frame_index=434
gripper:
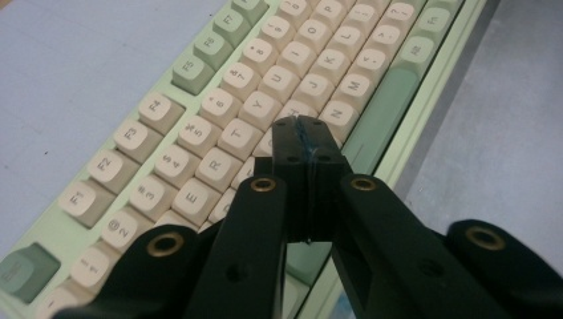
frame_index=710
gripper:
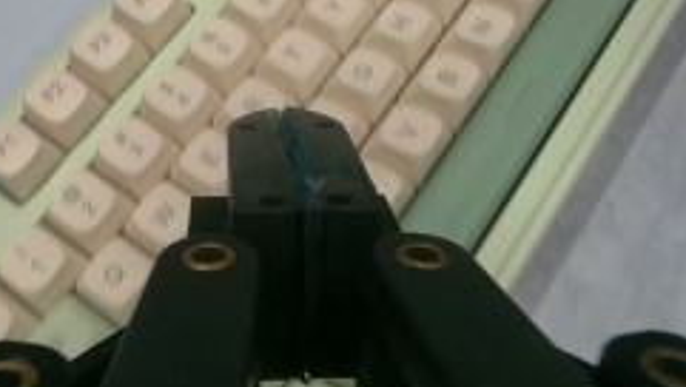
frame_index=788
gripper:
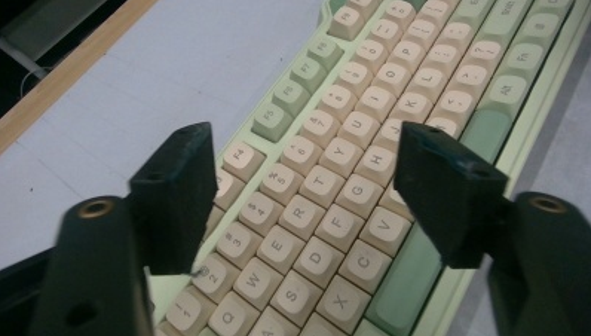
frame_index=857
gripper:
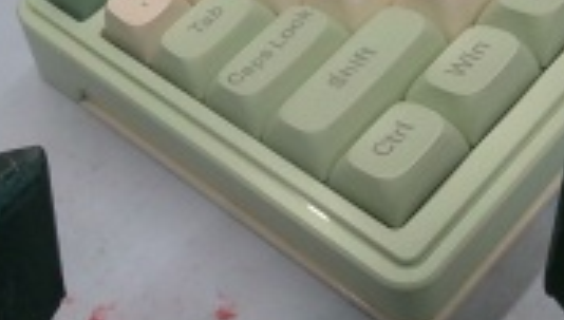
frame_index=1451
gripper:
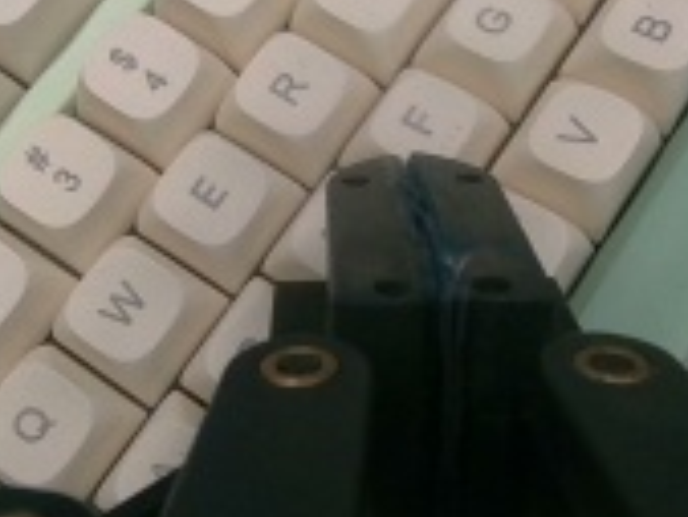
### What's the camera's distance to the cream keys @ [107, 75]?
12.4 cm.

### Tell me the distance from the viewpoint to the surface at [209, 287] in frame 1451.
11.9 cm.

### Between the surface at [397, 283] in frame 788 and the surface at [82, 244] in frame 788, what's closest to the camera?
The surface at [82, 244] in frame 788.

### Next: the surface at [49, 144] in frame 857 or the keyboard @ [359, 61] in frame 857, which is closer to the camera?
The keyboard @ [359, 61] in frame 857.

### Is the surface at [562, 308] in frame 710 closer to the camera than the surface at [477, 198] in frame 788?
No.

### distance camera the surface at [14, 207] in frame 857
9.0 cm.

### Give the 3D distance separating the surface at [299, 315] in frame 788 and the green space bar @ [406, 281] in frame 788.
4.7 cm.

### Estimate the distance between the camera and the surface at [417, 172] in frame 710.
15.6 cm.

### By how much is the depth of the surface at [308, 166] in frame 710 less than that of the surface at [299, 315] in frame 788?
3.8 cm.

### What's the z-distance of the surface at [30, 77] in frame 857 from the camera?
22.1 cm.

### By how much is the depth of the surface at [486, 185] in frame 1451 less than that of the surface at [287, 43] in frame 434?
6.0 cm.

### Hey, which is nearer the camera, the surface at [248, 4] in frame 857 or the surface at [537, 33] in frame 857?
The surface at [537, 33] in frame 857.

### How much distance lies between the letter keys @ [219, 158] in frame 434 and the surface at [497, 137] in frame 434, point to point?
14.9 cm.

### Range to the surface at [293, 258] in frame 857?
15.5 cm.

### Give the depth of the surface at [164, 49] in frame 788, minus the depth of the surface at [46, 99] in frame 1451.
17.8 cm.

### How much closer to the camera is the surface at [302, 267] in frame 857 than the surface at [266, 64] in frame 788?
10.7 cm.

